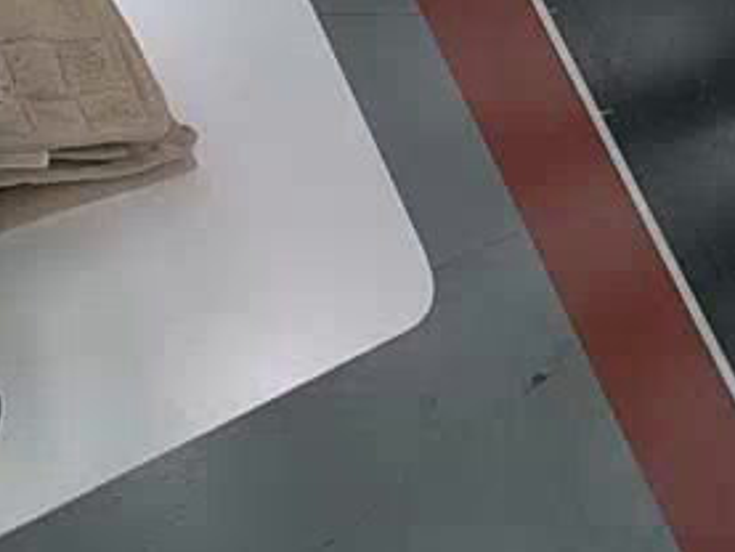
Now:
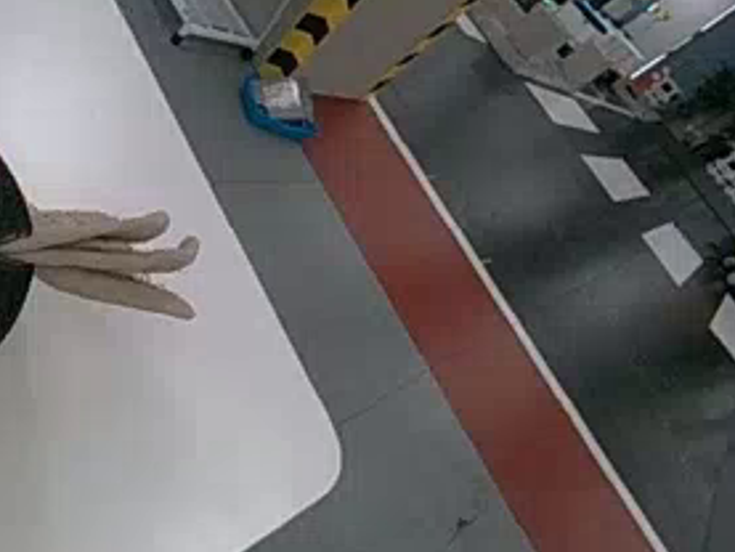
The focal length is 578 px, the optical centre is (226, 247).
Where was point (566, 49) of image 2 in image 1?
out of view
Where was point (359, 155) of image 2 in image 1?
out of view
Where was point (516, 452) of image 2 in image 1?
[608, 314]
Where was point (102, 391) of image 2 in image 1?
[173, 199]
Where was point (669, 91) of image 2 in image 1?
out of view
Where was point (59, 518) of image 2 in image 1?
[127, 323]
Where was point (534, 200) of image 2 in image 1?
[680, 41]
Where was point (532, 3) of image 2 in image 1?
out of view
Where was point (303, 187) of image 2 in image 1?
[404, 20]
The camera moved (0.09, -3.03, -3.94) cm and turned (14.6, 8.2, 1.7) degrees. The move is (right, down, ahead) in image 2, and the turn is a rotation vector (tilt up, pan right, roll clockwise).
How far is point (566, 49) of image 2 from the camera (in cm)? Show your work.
Same point in image 1: out of view, so can't triangulate
Depth ≈ 715.6 cm
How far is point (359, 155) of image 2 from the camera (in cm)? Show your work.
Same point in image 1: out of view, so can't triangulate
Depth ≈ 264.0 cm
